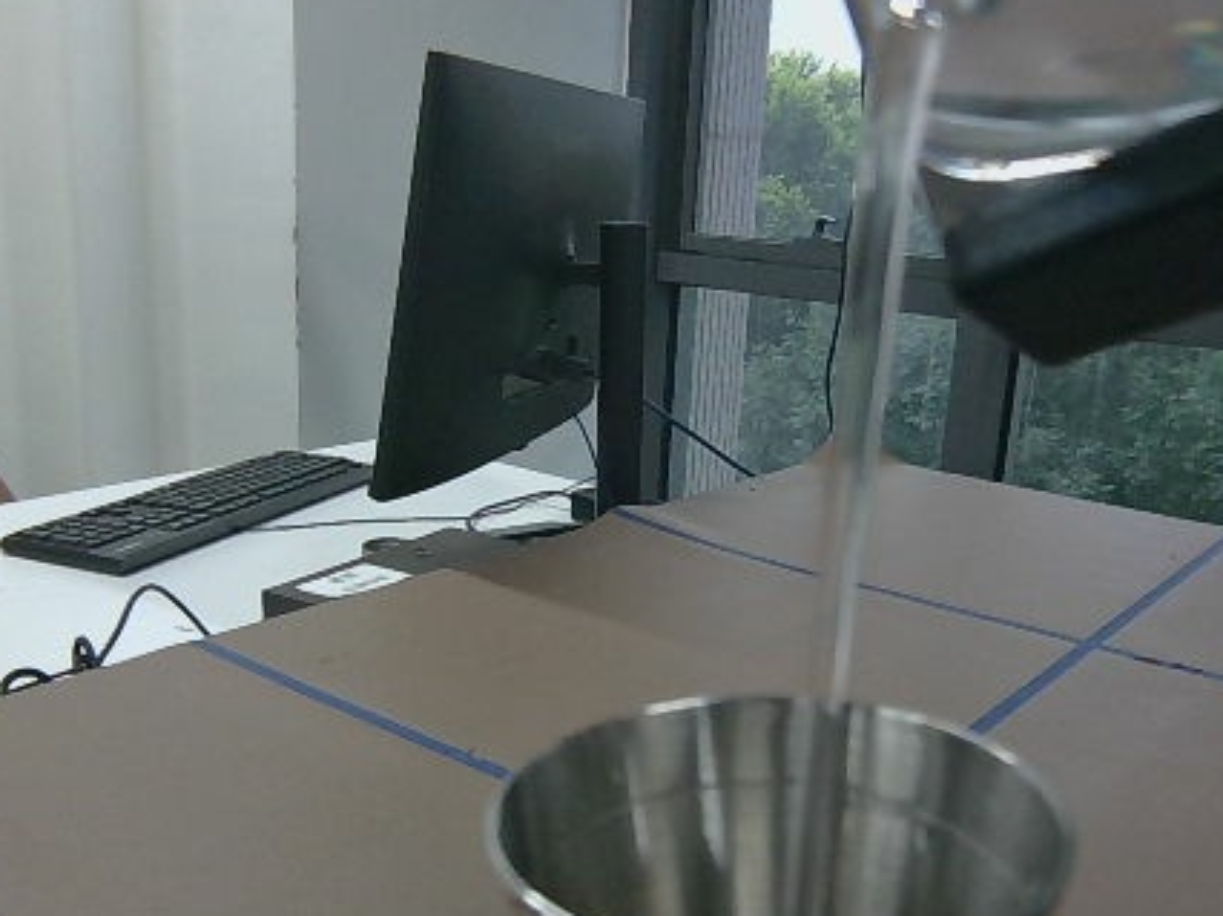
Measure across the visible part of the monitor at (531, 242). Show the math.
Actual size ≈ 30.9 cm
Edge pixels: (504, 454), (552, 81)
Apparent size = √((552 - 504)² + (454 - 81)²) = 376 px
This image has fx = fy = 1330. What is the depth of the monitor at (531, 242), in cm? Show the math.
Depth = focal length · actual size / apparent size = 1330 · 30.9 / 376 = 109.3 cm
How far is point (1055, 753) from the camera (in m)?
0.706
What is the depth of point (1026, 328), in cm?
13.2
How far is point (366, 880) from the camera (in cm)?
54.6
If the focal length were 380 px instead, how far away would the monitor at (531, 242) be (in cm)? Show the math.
Depth = focal length · actual size / apparent size = 380 · 30.9 / 376 = 31.2 cm
